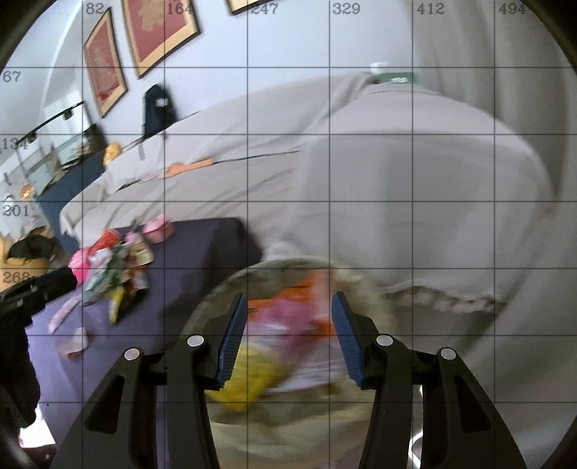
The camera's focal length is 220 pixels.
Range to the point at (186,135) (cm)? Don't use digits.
One hundred centimetres.
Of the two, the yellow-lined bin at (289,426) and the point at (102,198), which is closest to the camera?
The yellow-lined bin at (289,426).
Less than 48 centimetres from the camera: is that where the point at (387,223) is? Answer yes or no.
Yes.
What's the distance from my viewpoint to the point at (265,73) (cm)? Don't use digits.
Eighty-eight centimetres.
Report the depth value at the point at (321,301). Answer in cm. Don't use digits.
Twenty-two centimetres.
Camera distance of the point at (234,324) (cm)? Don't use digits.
Nine centimetres.
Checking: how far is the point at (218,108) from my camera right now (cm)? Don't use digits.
Eighty-six centimetres.
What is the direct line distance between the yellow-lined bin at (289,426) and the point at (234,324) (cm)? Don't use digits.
Eleven centimetres.
